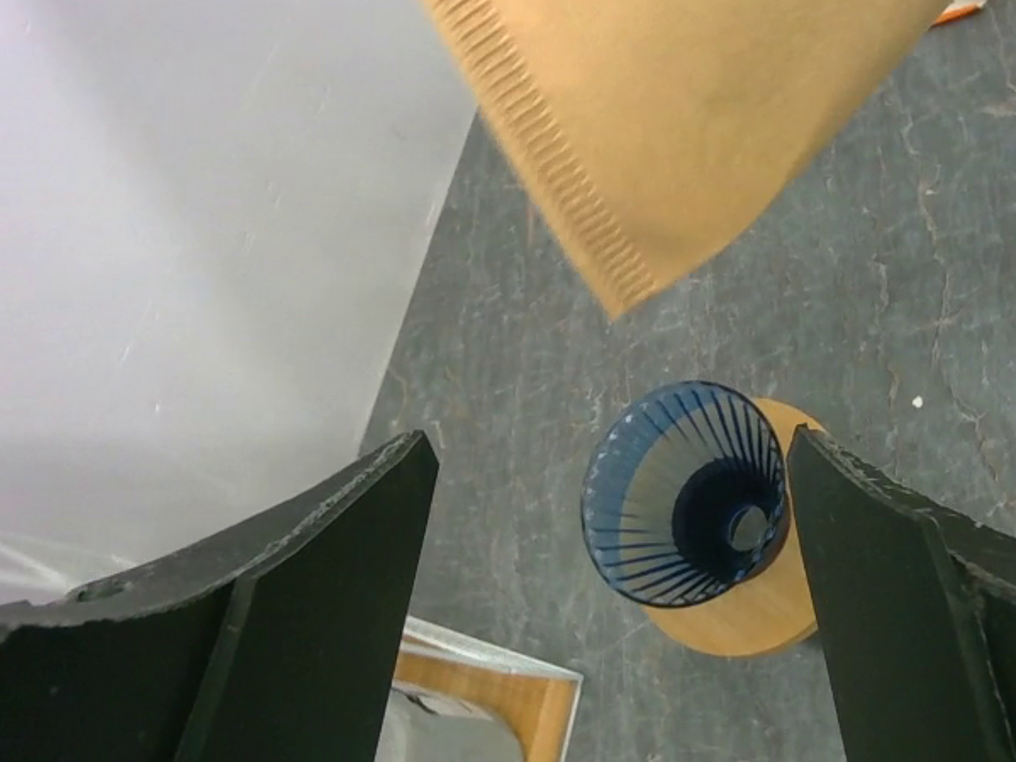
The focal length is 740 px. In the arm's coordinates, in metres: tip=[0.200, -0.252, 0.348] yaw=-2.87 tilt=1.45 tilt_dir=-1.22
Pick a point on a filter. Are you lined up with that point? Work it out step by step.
Filter: pixel (686, 100)
Spot straight below the gripper: (980, 658)
Error right in the picture: about 0.047 m, ignoring height (the point only appears left of the landing spot because of the viewpoint)
Error up in the picture: about 0.026 m
Picture right, in the arm's axes = (cos(yaw), sin(yaw)) = (cos(-2.87), sin(-2.87)) = (-0.963, -0.268)
Picture up, in the arm's axes = (-sin(yaw), cos(yaw)) = (0.268, -0.963)
Move = error right * picture right + error up * picture up = 0.047 * (-0.963, -0.268) + 0.026 * (0.268, -0.963) = (-0.038, -0.038) m
Target = tip + move = (0.200, -0.252) + (-0.038, -0.038) = (0.162, -0.290) m
Distance to move = sqrt((-0.038)^2 + (-0.038)^2) = 0.054 m
Lined up (within 0.02 m)? 0.054 >= 0.02, so no
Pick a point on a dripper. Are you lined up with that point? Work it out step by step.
Dripper: pixel (686, 516)
Spot straight below the gripper: (980, 658)
Error right in the picture: about -0.090 m
Error up in the picture: about 0.056 m
Picture right, in the arm's axes = (cos(yaw), sin(yaw)) = (cos(-2.87), sin(-2.87)) = (-0.963, -0.268)
Picture up, in the arm's axes = (-sin(yaw), cos(yaw)) = (0.268, -0.963)
Move = error right * picture right + error up * picture up = -0.090 * (-0.963, -0.268) + 0.056 * (0.268, -0.963) = (0.102, -0.030) m
Target = tip + move = (0.200, -0.252) + (0.102, -0.030) = (0.302, -0.282) m
Distance to move = sqrt(0.102^2 + (-0.030)^2) = 0.106 m
Lined up (within 0.02 m)? 0.106 >= 0.02, so no
